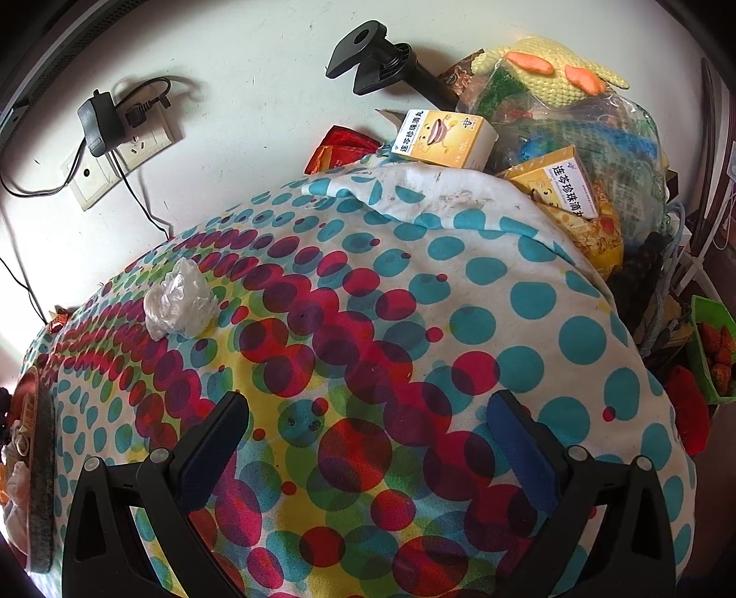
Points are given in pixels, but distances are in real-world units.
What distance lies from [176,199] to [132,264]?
12.1 cm

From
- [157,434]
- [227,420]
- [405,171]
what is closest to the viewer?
[227,420]

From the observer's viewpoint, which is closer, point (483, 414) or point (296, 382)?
point (483, 414)

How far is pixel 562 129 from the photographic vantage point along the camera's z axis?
0.19 m

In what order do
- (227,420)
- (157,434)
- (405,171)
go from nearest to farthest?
(227,420) → (157,434) → (405,171)

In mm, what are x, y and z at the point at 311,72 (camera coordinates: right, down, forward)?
(-62, -264, 224)

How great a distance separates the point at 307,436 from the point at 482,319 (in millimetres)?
104

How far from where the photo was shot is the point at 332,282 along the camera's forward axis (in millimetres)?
179

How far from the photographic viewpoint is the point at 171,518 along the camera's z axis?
1.52 inches

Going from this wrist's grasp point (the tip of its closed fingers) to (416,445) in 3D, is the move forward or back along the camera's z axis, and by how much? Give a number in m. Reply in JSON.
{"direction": "back", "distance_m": 0.021}

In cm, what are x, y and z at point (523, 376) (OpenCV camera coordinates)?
(7.1, 2.9, 11.3)

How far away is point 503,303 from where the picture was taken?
13.7 cm

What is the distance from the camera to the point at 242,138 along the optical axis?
0.26m

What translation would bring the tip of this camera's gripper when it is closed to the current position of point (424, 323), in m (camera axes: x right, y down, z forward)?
(0.029, -0.031, 0.017)

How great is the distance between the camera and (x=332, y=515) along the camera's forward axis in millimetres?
94

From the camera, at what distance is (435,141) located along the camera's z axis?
0.20 meters

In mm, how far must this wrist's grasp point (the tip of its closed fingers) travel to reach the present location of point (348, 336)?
34

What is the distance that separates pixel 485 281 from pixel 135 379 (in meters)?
0.26

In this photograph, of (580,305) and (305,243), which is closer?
(580,305)

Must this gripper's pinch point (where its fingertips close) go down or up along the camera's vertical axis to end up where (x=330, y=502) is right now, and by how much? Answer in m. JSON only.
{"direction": "down", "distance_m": 0.042}

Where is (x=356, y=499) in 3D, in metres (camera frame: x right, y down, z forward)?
(-0.004, 0.076, 0.098)

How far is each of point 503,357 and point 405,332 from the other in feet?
0.17

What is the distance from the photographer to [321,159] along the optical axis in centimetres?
30.0

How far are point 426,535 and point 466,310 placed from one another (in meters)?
0.11

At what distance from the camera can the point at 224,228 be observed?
276 millimetres

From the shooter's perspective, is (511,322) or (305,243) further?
(305,243)

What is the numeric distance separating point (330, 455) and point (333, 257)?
131 millimetres
